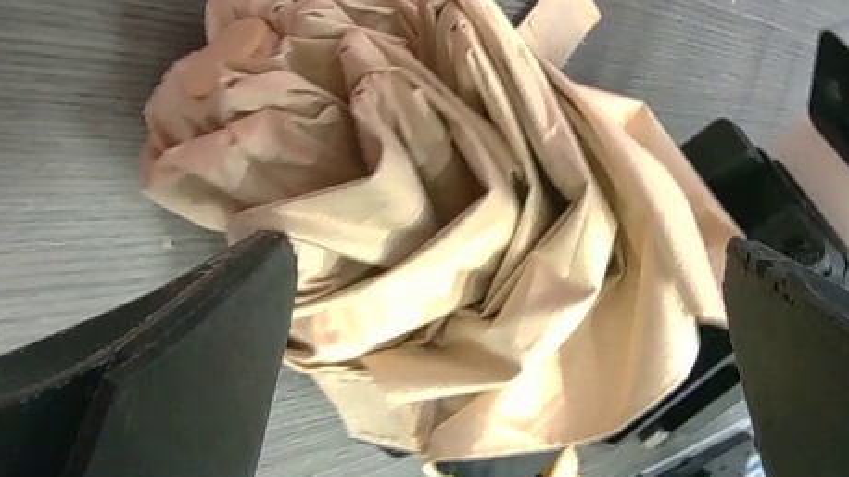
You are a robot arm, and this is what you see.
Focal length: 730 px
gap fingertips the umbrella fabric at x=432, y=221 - 0.019 metres
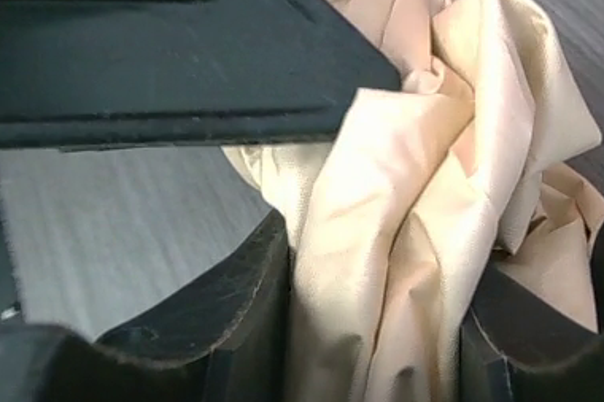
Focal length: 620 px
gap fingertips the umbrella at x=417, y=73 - 0.050 metres
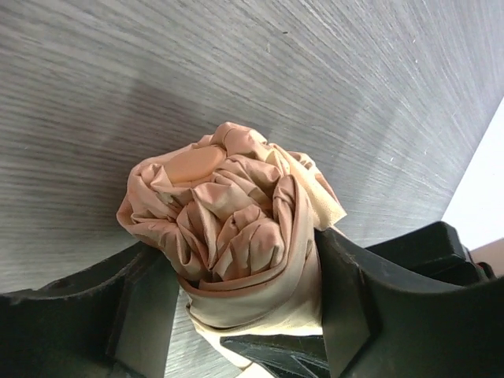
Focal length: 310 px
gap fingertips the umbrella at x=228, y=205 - 0.050 metres
